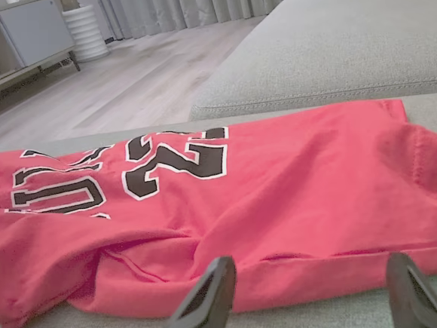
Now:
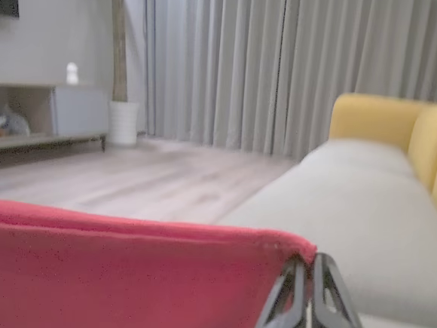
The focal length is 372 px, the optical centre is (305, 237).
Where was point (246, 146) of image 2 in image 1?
[223, 16]
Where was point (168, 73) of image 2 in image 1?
out of view
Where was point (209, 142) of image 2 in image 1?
[182, 25]
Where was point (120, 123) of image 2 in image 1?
[83, 34]
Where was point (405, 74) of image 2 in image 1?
out of view
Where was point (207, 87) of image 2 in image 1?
out of view
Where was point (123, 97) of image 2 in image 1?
[74, 2]
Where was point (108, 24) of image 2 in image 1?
out of view
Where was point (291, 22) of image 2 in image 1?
out of view
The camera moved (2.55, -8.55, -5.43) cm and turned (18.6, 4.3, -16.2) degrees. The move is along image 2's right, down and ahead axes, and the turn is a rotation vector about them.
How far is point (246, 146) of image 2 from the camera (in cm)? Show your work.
Same point in image 1: (223, 16)
Lens distortion: small
Without the rotation = (223, 16) rotated by (-18.6, -4.3, 16.2) degrees = (248, 139)
Parallax in y = 139 - 146 = -7 px, too small to triangulate
Depth by eye ≈ 386.5 cm
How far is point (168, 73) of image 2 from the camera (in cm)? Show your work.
Same point in image 1: out of view, so can't triangulate
Depth by eye ≈ 375.3 cm
